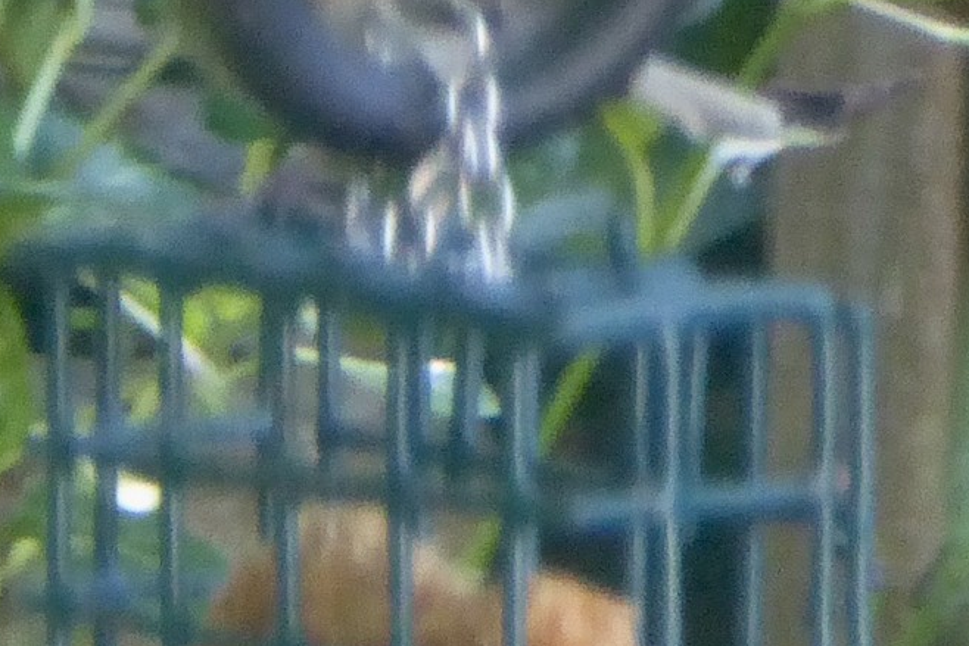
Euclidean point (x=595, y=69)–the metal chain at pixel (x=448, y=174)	1.1 inches
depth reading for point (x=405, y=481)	21.1 inches
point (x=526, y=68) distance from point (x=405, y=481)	2.3 inches
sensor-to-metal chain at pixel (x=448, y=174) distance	20.7 inches
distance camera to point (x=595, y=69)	21.2 inches
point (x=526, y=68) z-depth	21.3 inches
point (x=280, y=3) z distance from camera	20.3 inches
